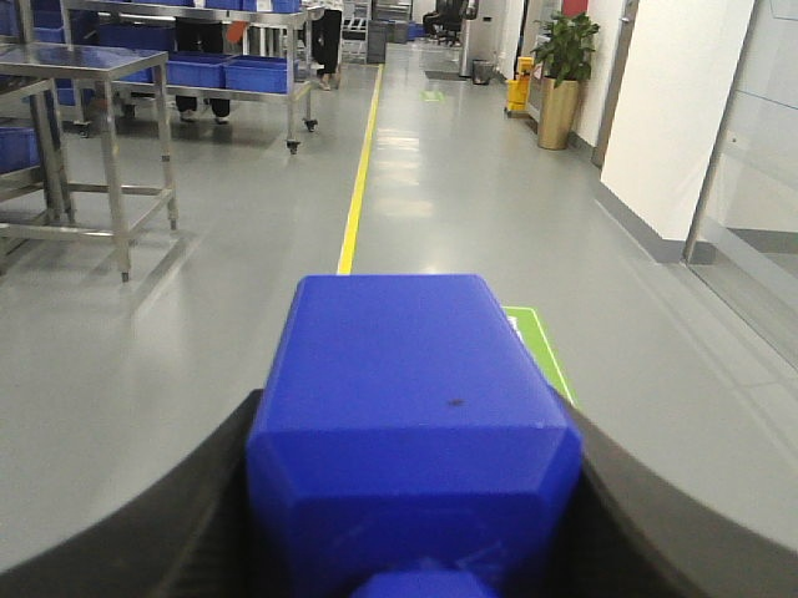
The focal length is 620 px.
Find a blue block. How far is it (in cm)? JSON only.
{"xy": [414, 439], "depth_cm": 8.9}
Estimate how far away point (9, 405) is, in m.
1.650
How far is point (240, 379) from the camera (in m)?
1.827
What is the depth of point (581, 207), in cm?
359.1
